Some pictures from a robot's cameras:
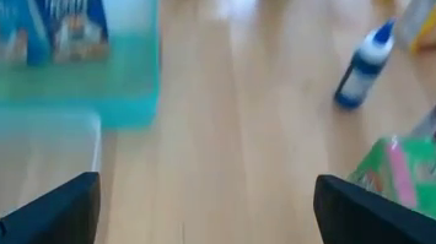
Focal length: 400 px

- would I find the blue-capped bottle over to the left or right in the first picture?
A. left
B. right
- B
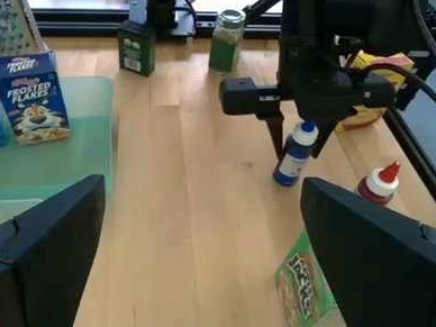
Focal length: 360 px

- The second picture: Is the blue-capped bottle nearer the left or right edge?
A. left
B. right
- B
